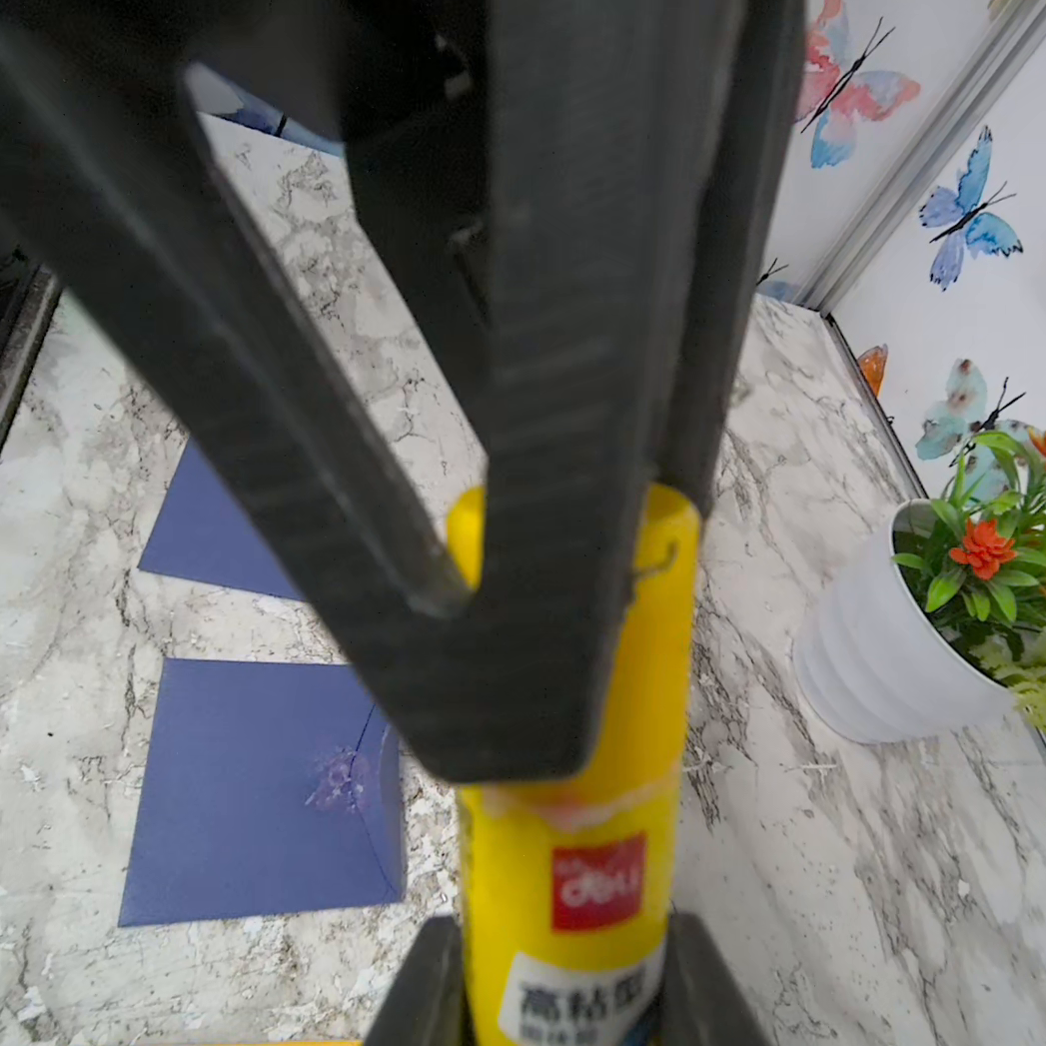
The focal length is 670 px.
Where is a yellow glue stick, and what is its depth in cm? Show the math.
Pixel: (569, 1029)
Edges: (459, 823), (673, 842)
Span in pixels = √((673 - 459)² + (842 - 823)²) = 215 px
Real span ≈ 2.1 cm
Distance = focal length × real span / span in pixels = 670 × 2.1 / 215 = 6.5 cm
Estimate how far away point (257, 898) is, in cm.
28.3
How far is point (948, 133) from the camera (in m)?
0.687
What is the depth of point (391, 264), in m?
0.091
